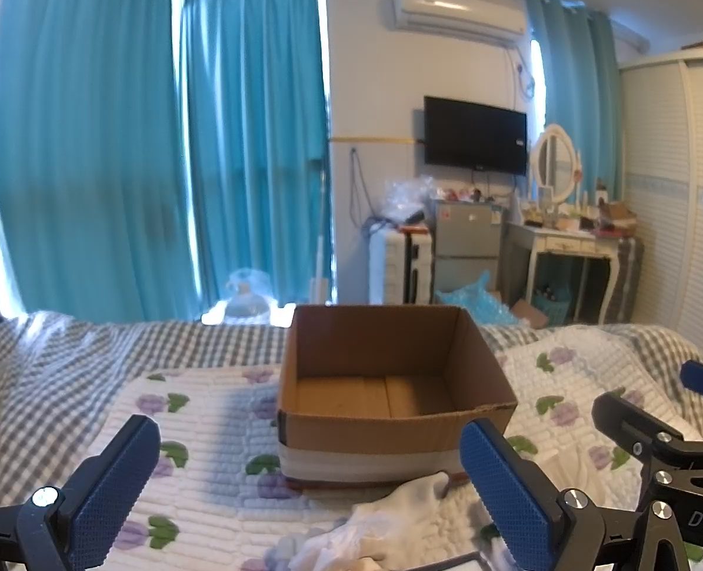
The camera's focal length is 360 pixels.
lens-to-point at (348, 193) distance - 2.18 metres
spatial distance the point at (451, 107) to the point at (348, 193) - 0.85 metres
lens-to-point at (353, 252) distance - 2.28 metres
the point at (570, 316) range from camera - 2.36 metres
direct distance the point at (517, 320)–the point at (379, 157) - 1.23 metres
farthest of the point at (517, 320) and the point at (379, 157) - the point at (379, 157)
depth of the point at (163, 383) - 0.44 metres
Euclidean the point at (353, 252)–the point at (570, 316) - 1.70 metres
